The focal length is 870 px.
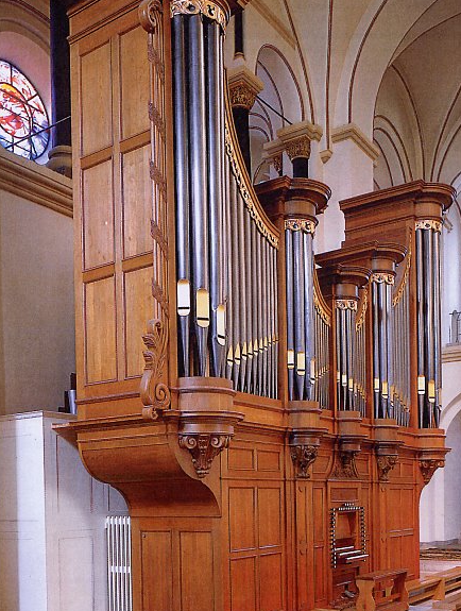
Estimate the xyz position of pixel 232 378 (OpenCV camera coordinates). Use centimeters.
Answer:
(1, 56, 663)

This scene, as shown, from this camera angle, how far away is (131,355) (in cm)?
621

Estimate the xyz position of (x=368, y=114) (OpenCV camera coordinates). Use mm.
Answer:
(2426, -3372, 15285)

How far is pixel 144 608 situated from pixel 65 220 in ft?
12.2

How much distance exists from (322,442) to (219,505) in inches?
82.6

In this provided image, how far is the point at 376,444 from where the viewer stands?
31.0ft

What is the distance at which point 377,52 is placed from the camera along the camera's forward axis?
594 inches

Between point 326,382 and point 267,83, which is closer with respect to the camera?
point 326,382

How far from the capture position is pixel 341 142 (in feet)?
48.2

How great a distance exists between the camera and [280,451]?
7.54 m

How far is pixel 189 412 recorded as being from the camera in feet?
19.4

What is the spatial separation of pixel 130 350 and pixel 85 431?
0.76m

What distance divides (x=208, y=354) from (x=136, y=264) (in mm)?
837

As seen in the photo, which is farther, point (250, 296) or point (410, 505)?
point (410, 505)

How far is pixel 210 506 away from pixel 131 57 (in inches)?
133

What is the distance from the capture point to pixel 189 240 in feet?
20.2

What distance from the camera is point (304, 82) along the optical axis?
14694mm

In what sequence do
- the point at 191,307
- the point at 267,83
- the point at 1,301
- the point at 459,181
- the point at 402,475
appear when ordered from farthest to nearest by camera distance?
the point at 459,181 > the point at 267,83 > the point at 402,475 > the point at 1,301 > the point at 191,307

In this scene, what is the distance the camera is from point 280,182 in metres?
7.68

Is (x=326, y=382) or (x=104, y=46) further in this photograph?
(x=326, y=382)

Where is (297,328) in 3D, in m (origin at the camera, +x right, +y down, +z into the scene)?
(0.60, 0.21, 7.69)

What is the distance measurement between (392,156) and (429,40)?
2674mm

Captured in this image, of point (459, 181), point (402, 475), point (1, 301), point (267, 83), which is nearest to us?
point (1, 301)
